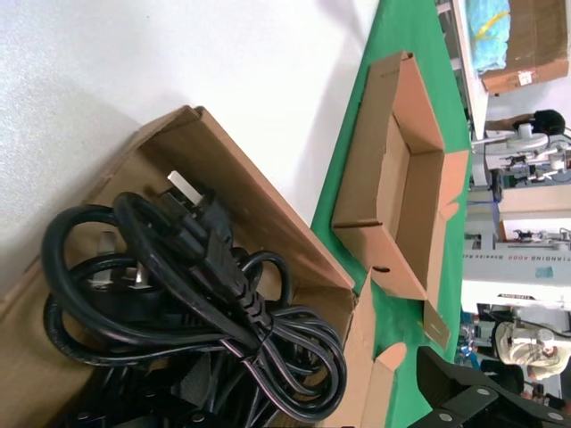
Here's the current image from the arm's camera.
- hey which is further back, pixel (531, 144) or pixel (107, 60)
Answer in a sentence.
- Pixel (531, 144) is the more distant one.
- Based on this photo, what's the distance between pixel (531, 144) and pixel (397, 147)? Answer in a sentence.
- The distance is about 359.8 centimeters.
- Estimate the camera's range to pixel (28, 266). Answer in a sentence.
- It's 15.1 centimeters away.
